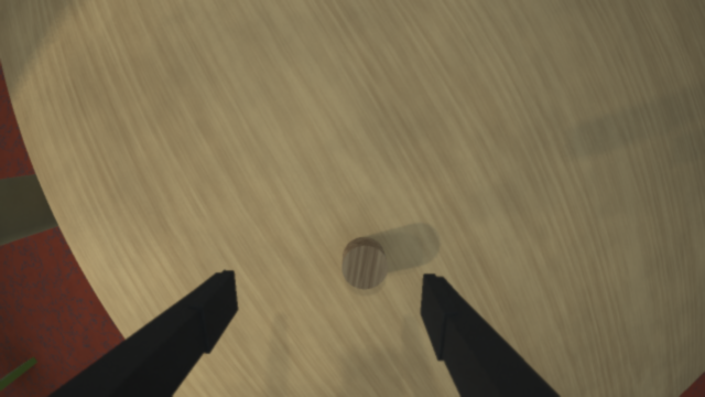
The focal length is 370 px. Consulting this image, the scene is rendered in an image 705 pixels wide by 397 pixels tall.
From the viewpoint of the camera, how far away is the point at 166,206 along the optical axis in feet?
0.821

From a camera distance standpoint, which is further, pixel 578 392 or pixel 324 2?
pixel 578 392

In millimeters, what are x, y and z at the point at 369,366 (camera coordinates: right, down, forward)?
(14, 134, 270)

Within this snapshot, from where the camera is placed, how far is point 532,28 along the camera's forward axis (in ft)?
0.765

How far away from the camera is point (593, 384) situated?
0.918ft

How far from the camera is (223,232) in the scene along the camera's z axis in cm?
25.3

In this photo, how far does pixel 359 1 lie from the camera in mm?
231

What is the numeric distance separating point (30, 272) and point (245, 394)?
1537mm

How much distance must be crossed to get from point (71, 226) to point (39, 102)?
0.389ft

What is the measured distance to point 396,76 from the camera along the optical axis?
0.239 meters

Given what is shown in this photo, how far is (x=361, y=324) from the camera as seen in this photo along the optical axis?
0.264 metres

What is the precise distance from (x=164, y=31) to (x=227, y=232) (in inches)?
6.32

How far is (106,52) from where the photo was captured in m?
0.232

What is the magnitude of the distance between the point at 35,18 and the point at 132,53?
143 mm

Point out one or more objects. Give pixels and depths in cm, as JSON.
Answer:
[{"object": "cylinder", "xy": [364, 263], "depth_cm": 23.4}]

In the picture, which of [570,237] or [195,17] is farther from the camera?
[570,237]

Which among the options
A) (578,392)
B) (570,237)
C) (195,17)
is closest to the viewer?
(195,17)

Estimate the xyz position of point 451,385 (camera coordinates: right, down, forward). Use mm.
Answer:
(84, 158, 274)
